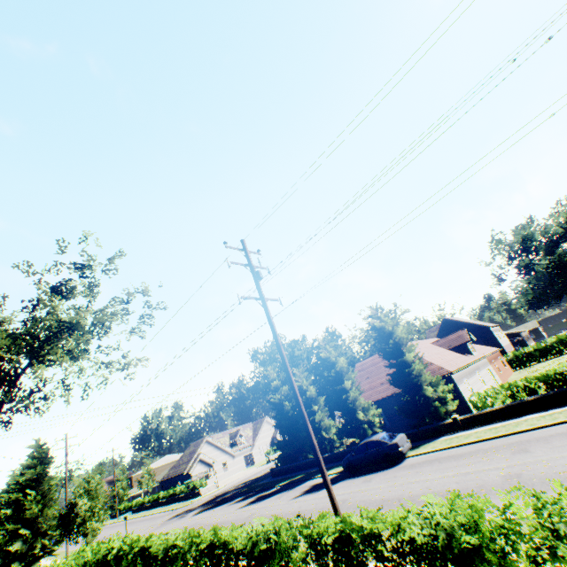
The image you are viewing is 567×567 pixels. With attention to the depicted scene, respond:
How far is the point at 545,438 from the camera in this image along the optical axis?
12.3 metres

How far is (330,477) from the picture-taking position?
20812 millimetres

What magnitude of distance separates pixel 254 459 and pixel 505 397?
51.6m

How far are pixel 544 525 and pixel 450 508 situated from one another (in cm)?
157

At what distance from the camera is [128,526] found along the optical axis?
37.6 meters

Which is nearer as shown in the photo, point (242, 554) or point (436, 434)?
point (242, 554)

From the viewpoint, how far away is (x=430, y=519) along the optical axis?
5430mm

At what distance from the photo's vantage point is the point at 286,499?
1930 cm

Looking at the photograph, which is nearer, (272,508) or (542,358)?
(272,508)

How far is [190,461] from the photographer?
1929 inches

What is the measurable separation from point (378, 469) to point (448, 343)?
21.5 m

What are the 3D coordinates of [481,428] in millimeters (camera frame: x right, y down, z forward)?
(12146, 8886, 17391)

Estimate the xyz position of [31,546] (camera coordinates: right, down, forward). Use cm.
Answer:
(-2427, 2529, 2730)

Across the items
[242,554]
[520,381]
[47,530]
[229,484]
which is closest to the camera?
[242,554]

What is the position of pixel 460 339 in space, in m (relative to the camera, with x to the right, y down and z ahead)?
(20.40, 6.49, 32.72)

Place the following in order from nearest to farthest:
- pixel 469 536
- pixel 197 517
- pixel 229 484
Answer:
pixel 469 536, pixel 197 517, pixel 229 484

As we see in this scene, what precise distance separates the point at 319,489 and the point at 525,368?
3734 cm

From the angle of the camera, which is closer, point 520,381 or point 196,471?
point 520,381

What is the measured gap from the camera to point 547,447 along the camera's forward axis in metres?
11.3

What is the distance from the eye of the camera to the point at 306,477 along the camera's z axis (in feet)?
76.0

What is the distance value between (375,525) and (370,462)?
1447cm

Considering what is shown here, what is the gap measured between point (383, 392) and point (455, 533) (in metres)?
23.4

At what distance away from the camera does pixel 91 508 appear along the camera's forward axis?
21.6m
